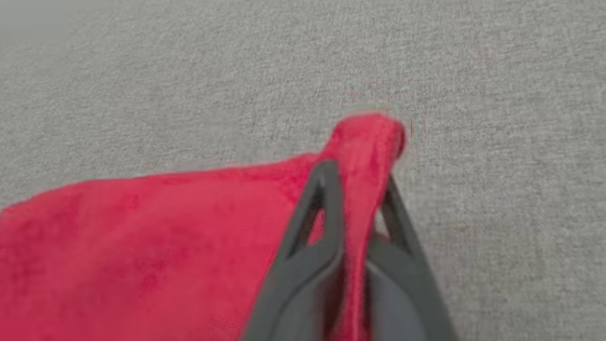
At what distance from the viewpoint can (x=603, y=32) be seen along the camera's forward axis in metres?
0.18

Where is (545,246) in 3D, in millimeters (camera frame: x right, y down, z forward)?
(67, 21, 146)

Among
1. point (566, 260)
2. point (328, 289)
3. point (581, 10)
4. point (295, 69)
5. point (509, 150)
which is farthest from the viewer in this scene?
point (295, 69)

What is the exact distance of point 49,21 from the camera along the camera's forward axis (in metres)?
0.38

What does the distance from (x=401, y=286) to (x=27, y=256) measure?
0.486 ft

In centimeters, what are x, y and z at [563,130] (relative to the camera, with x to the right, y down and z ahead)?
(8.3, -1.3, 16.4)

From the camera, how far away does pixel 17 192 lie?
0.26 meters

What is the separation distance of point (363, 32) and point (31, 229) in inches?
5.81

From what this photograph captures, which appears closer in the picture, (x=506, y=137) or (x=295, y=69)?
(x=506, y=137)

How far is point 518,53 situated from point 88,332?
16.7cm

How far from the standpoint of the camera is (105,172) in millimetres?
238

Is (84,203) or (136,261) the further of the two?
(84,203)

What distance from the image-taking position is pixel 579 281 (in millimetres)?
138

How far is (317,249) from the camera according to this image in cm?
8.0

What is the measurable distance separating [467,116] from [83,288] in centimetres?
13.3

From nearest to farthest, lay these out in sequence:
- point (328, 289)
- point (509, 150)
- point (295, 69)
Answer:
point (328, 289) → point (509, 150) → point (295, 69)

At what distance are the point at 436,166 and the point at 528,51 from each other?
0.193 ft

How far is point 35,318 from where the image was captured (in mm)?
168

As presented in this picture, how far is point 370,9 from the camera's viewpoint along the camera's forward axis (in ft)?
0.78

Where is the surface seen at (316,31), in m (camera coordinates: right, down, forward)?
(0.006, -0.064, 0.243)

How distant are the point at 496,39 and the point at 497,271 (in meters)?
0.09

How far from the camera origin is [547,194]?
0.505 feet
